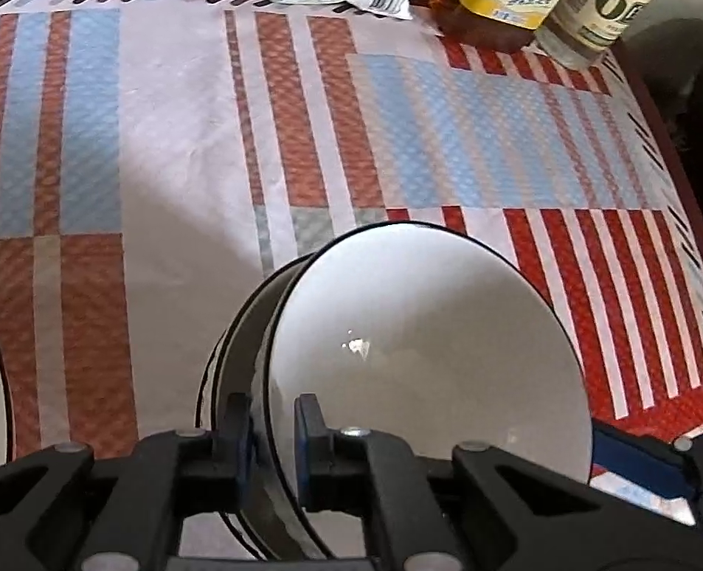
Q: does the spot at pixel column 524, row 52 sit closer to the lens than the spot at pixel column 585, row 325 does
Write 1 for yes and 0 for no.
A: 0
Q: Which of these two is further from the camera: the spot at pixel column 166, row 9, the spot at pixel column 179, row 321?
A: The spot at pixel column 166, row 9.
Q: How far is the spot at pixel column 179, row 321 to the spot at pixel column 585, row 325 in millimeters?
A: 243 mm.
Q: How far is the spot at pixel column 81, row 125 from me, looking through this camera in millimeters?
A: 254 mm.
Q: Given 500 mm, is the spot at pixel column 123, row 371 nearer the camera than that? Write 1 for yes and 0 for no.
A: 1
